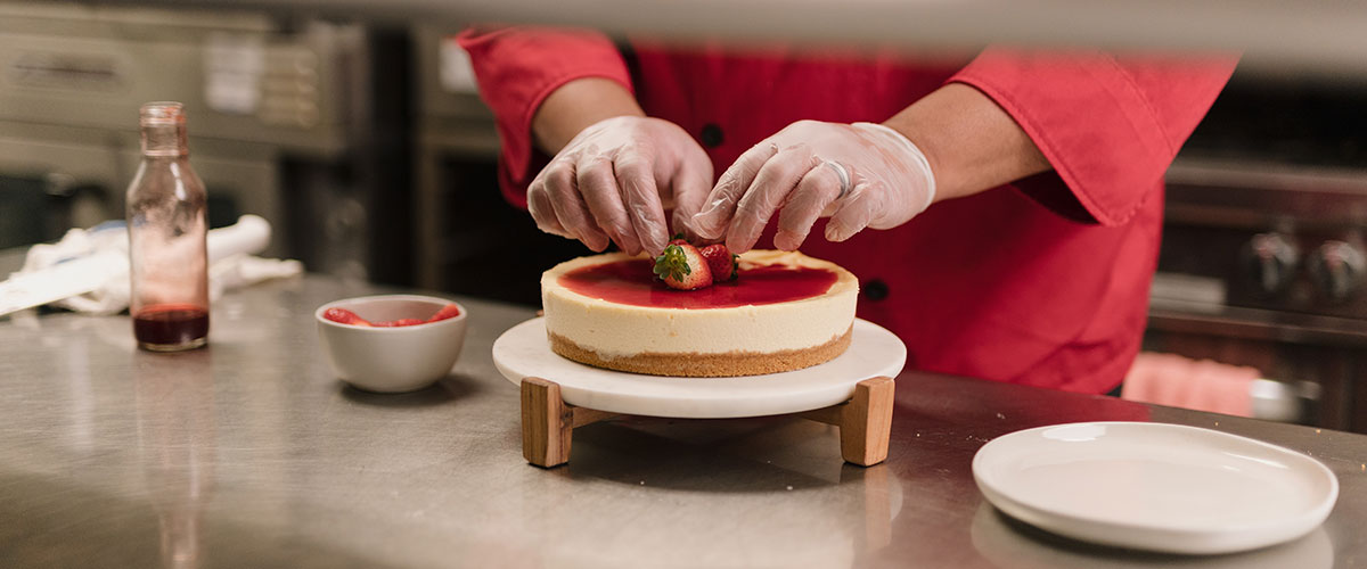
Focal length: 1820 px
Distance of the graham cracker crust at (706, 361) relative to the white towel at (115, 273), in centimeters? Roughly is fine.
56 centimeters

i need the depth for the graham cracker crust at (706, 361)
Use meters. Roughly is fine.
1.10 meters

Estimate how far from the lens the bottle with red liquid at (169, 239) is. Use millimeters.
1311 millimeters

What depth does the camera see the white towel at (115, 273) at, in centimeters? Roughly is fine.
141 centimeters

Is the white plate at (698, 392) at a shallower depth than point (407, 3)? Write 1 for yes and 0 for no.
0

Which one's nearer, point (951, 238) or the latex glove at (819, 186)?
the latex glove at (819, 186)

